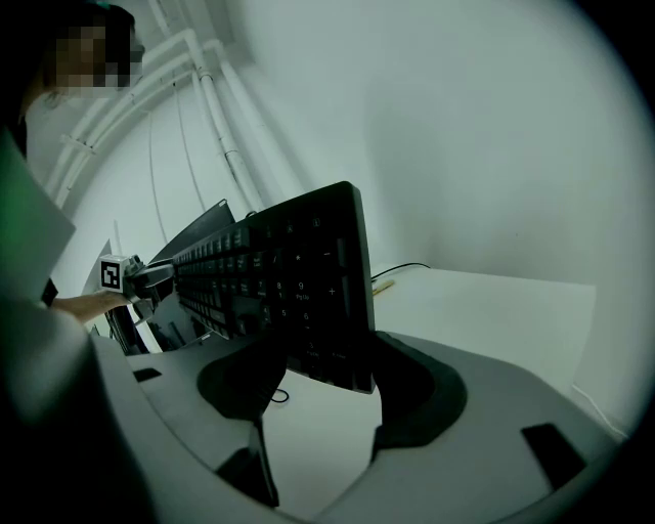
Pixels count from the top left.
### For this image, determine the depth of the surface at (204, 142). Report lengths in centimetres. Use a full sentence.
The camera is separated from the surface at (204, 142) by 62.7 centimetres.

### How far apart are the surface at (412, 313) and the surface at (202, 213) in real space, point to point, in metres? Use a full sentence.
The distance separating the surface at (412, 313) and the surface at (202, 213) is roughly 0.939 metres.

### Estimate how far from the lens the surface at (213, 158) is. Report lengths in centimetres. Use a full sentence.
The depth of the surface at (213, 158) is 63.7 centimetres.

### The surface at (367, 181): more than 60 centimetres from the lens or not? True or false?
false

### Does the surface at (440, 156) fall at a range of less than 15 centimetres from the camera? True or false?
false

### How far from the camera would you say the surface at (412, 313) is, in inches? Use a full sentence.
The camera sees the surface at (412, 313) at a depth of 9.2 inches.

